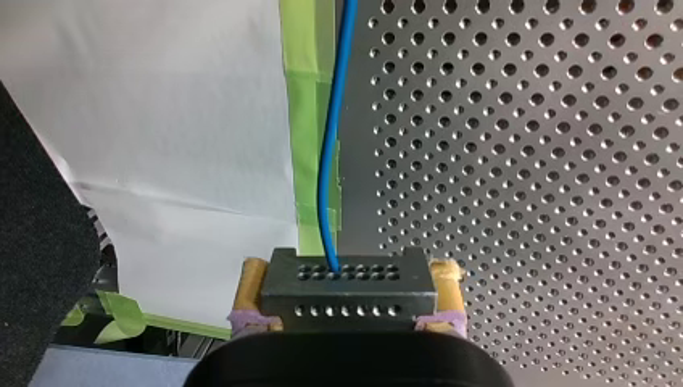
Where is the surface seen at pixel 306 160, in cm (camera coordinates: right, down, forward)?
(-3.1, -4.0, 41.3)

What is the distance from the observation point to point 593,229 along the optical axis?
0.380 metres

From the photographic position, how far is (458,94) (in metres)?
0.342

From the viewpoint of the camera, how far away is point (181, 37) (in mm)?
381

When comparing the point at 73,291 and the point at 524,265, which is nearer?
the point at 524,265

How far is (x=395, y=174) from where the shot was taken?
39.8 cm

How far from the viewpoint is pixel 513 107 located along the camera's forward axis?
338 mm

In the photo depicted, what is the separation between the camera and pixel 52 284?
1.799ft

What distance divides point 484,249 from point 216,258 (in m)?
0.287

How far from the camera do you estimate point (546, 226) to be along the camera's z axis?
1.279 ft

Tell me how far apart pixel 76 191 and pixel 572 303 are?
0.542 meters

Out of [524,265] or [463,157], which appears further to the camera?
[524,265]

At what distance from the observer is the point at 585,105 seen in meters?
0.324

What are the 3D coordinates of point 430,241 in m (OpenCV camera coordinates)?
(0.078, 0.030, 0.432)

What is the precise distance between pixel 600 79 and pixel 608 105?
0.064ft

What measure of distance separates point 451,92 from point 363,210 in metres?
0.135
